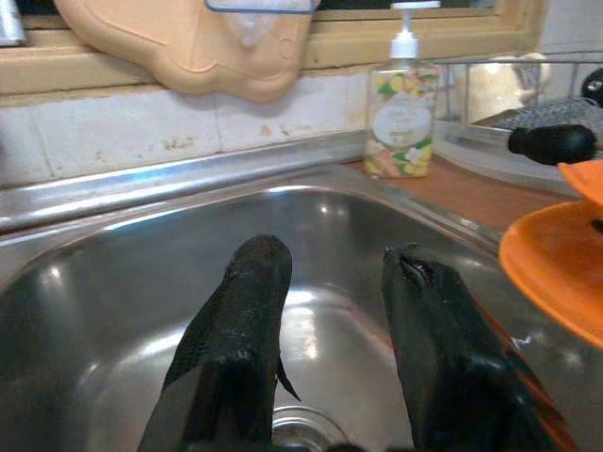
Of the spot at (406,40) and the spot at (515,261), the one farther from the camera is the spot at (406,40).
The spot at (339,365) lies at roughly 0.385 m from the camera.
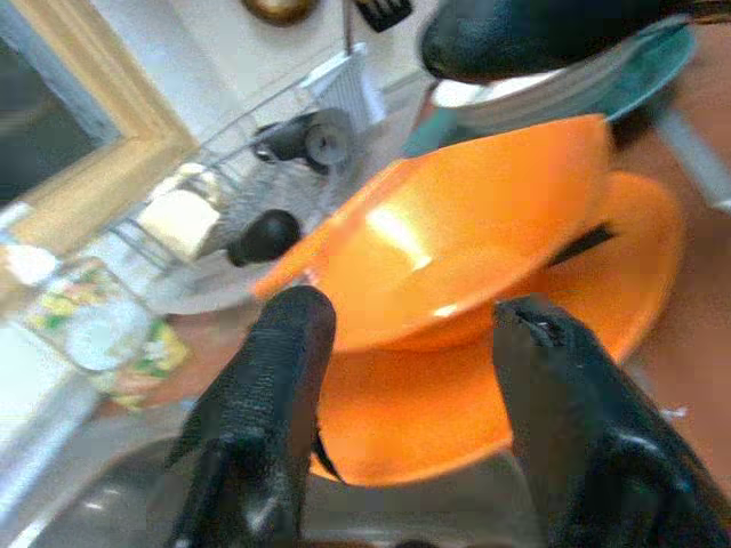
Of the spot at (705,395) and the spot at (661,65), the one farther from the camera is the spot at (661,65).
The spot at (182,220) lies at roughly 0.483 m from the camera.
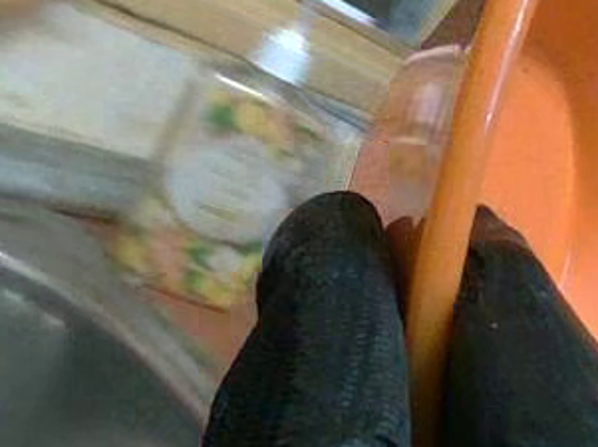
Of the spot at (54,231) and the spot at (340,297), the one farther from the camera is the spot at (54,231).
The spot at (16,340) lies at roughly 0.366 m from the camera.
